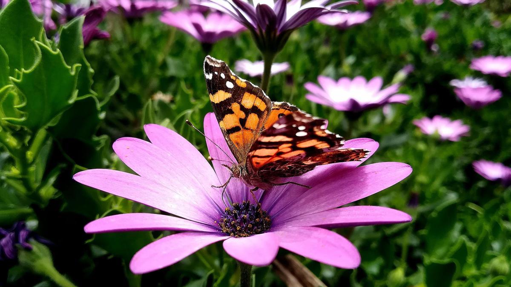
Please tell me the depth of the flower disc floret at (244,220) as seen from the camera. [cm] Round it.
13 cm

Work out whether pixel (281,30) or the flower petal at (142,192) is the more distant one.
pixel (281,30)

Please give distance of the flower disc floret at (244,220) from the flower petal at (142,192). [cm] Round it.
3 cm

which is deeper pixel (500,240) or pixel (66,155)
pixel (500,240)

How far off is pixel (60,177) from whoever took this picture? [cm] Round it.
13 cm

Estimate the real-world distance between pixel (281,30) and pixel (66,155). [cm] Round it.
6 cm

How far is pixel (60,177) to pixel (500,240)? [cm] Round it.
12 cm

